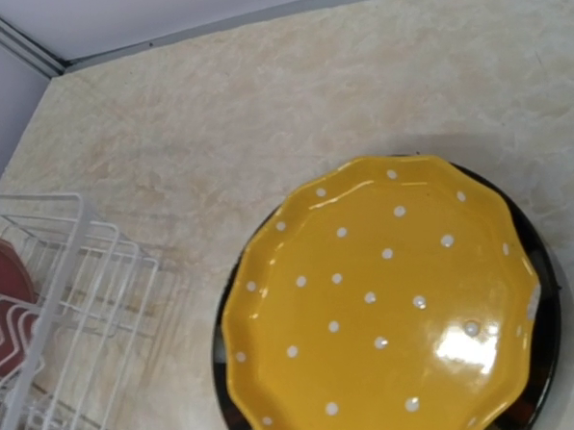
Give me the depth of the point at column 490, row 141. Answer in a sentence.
In this image, the depth of the point at column 490, row 141 is roughly 315mm.
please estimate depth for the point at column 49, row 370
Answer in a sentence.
The range from the camera to the point at column 49, row 370 is 473mm.
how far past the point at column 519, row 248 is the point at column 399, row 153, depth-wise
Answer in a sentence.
The point at column 399, row 153 is farther from the camera than the point at column 519, row 248 by 117mm.
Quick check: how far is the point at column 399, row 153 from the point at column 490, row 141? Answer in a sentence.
The actual distance between the point at column 399, row 153 and the point at column 490, row 141 is close to 67mm.
